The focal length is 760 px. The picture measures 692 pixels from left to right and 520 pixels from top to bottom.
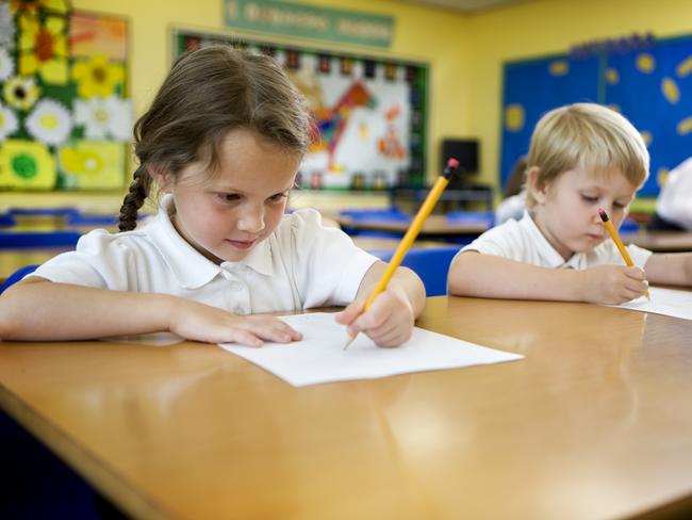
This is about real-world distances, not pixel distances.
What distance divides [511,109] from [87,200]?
424 centimetres

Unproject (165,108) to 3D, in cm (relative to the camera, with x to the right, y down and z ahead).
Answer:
(-26, -22, 108)

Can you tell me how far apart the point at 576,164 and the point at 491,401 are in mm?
1018

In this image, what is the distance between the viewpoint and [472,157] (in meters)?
7.99

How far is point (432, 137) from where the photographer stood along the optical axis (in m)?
7.93

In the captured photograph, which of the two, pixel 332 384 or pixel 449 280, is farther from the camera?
pixel 449 280

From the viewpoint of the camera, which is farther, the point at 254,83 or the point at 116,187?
the point at 116,187

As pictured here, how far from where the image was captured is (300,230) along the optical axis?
4.05ft

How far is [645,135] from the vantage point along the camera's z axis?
645 centimetres

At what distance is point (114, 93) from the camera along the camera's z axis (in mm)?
5953

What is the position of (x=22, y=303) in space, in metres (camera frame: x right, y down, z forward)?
(-0.34, 0.05, 0.81)

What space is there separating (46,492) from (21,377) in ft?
1.66

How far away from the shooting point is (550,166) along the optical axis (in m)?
1.56

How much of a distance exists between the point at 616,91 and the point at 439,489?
6.94 meters

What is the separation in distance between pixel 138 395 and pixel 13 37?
5.74 metres

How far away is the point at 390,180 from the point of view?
763 centimetres

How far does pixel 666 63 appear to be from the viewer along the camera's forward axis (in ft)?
20.7

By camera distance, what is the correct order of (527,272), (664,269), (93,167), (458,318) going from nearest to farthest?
1. (458,318)
2. (527,272)
3. (664,269)
4. (93,167)

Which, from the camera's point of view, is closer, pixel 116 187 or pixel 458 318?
pixel 458 318

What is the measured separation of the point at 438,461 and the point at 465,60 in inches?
318

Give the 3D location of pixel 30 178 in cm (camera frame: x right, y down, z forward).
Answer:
(-238, -61, 569)

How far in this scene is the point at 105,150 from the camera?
19.5 feet

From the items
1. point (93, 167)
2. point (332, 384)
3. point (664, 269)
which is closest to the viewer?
point (332, 384)
